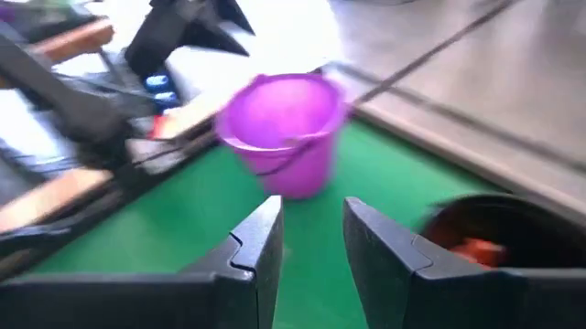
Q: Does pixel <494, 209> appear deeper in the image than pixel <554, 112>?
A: no
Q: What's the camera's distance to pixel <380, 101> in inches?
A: Estimated at 74.4 inches.
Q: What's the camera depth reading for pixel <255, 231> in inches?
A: It's 3.0 inches away.
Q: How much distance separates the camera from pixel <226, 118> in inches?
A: 15.8 inches, roughly.
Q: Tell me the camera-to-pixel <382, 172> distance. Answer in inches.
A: I'd estimate 17.7 inches.
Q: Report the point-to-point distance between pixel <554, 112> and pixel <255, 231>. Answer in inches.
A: Close to 82.3 inches.
